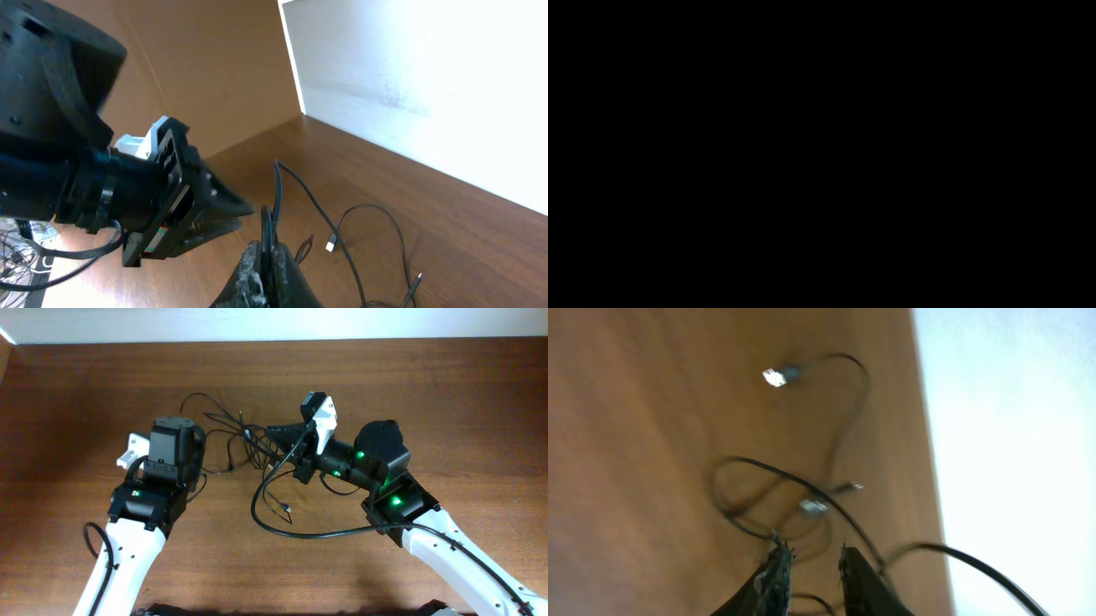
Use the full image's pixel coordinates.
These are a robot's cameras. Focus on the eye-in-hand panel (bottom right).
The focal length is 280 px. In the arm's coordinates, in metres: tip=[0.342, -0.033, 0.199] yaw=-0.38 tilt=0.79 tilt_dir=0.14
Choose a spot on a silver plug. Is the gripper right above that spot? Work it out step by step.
Silver plug: at (776, 375)
Where the gripper would land: (670, 481)
Error right in the image: about 0.110 m
Error up in the image: about 0.110 m
Image right, in the arm's axes = (cos(yaw), sin(yaw)) = (cos(-0.38), sin(-0.38)) = (0.929, -0.371)
Image up, in the arm's axes = (-sin(yaw), cos(yaw)) = (0.371, 0.929)
Move = error right * image right + error up * image up = 0.110 * (0.929, -0.371) + 0.110 * (0.371, 0.929) = (0.143, 0.061) m
New position = tip + move = (0.342, -0.033) + (0.143, 0.061) = (0.485, 0.028) m
Distance to move = sqrt(0.143^2 + 0.061^2) = 0.155 m
Lined up (within 0.02 m)? 0.155 >= 0.02, so no
